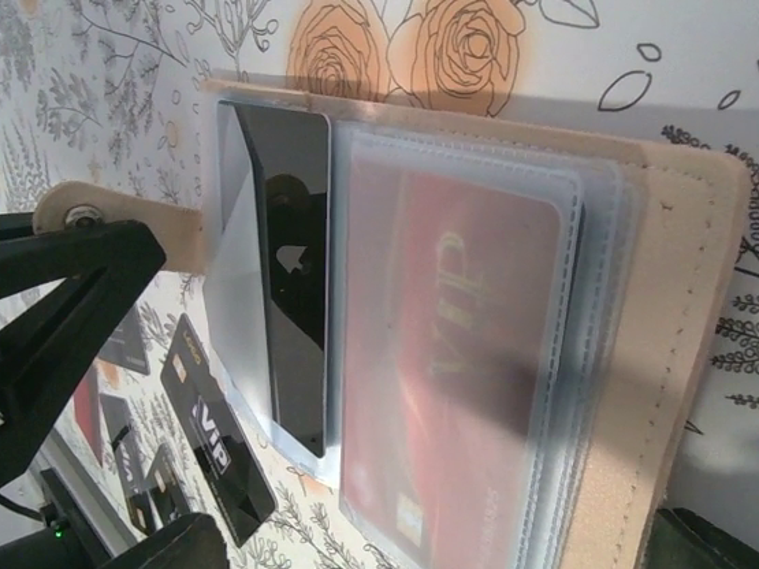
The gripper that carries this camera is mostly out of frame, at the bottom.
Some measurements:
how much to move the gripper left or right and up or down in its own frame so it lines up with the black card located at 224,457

Left 9 cm, then down 7 cm.

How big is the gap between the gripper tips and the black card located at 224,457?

Around 16 cm.

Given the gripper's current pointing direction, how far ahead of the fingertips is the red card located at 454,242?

Around 3 cm.

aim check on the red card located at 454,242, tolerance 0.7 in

No.

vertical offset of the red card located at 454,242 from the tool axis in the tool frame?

Up 4 cm.

